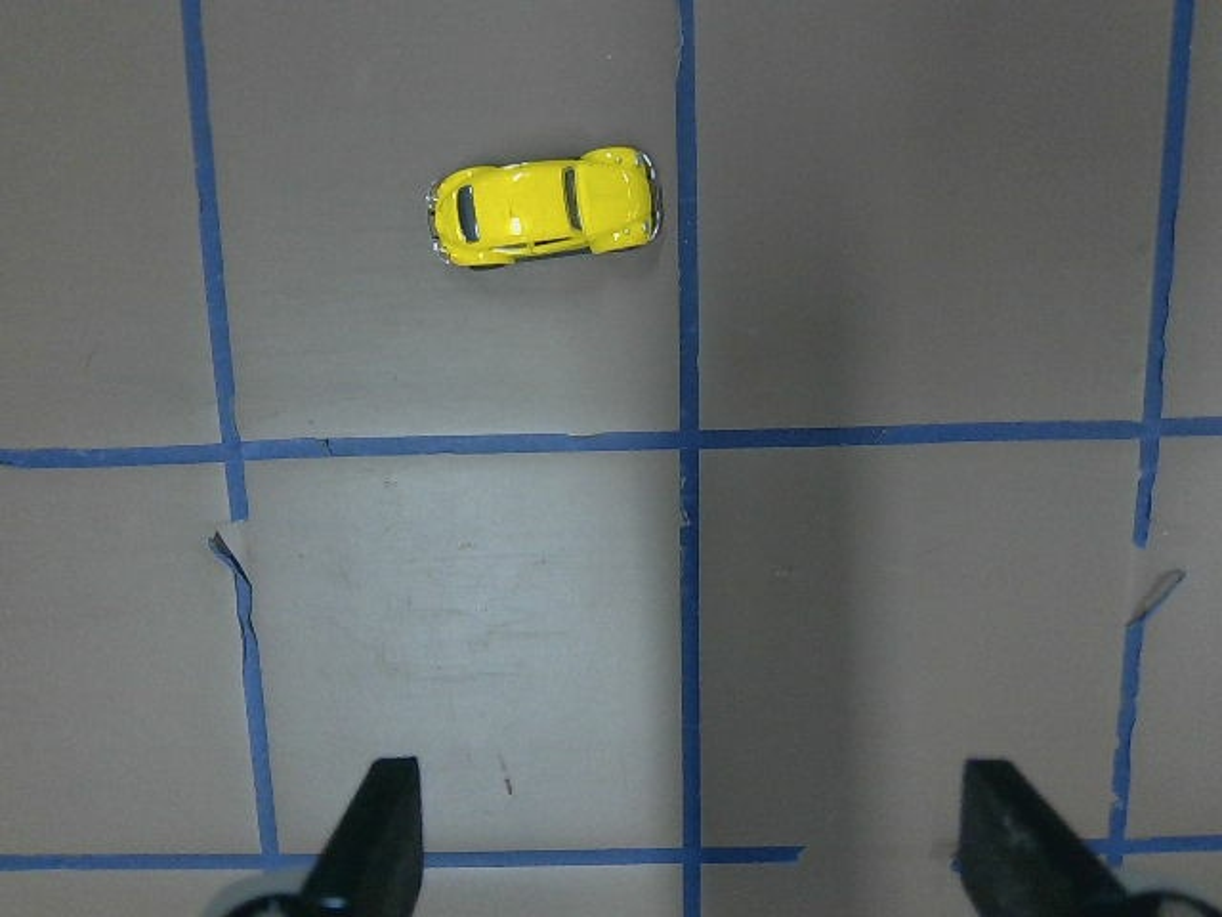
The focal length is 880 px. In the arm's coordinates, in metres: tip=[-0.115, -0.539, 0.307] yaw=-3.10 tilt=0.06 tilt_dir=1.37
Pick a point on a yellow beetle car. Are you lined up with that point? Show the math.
Yellow beetle car: pixel (493, 214)
Where the gripper would land: (647, 476)
Error right in the image ~ -0.073 m
Error up in the image ~ 0.132 m
Image right, in the arm's axes = (cos(yaw), sin(yaw)) = (cos(-3.10), sin(-3.10)) = (-0.999, -0.042)
Image up, in the arm's axes = (-sin(yaw), cos(yaw)) = (0.042, -0.999)
Move = error right * image right + error up * image up = -0.073 * (-0.999, -0.042) + 0.132 * (0.042, -0.999) = (0.078, -0.129) m
New position = tip + move = (-0.115, -0.539) + (0.078, -0.129) = (-0.037, -0.668) m
Length of the move = sqrt(0.078**2 + (-0.129)**2) = 0.151 m
Lined up (within 0.02 m)? 0.151 >= 0.02, so no
